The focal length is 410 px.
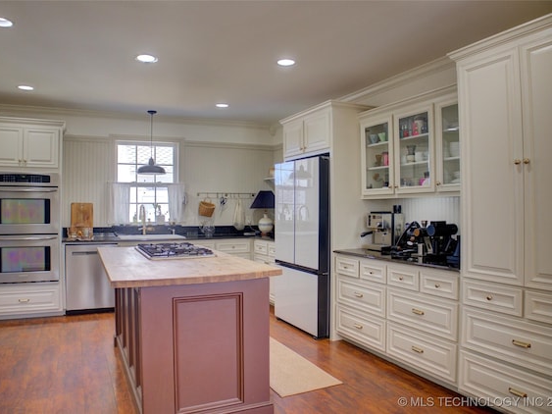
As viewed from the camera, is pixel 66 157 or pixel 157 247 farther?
pixel 66 157

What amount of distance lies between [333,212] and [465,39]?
5.84 ft

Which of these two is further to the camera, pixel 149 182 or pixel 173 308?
pixel 149 182

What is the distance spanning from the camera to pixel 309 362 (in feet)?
11.2

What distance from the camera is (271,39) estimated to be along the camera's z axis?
3.08 m

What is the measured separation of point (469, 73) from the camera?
8.84 feet

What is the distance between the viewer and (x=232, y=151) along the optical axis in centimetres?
630

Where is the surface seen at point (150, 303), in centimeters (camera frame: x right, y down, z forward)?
(-68, 52, 220)

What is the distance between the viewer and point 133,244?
514cm

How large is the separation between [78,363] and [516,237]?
11.0ft

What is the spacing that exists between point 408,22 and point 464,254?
5.23ft

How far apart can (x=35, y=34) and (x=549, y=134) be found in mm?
3401

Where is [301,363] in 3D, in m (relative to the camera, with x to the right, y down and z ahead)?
(0.21, 1.29, 3.39)

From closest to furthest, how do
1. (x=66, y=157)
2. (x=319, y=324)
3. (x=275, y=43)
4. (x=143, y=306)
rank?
1. (x=143, y=306)
2. (x=275, y=43)
3. (x=319, y=324)
4. (x=66, y=157)

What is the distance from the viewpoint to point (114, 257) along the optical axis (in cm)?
304

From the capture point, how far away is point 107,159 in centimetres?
554

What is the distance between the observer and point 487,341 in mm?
2584

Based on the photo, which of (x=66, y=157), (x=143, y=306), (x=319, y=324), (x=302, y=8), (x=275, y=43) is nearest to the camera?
(x=143, y=306)

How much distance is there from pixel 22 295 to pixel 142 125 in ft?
8.68

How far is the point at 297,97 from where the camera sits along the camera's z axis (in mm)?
4746

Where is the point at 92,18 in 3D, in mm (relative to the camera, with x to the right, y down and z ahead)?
(-1212, -1247, 2678)

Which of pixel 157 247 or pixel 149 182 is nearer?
pixel 157 247

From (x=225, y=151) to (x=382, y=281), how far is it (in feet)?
11.7
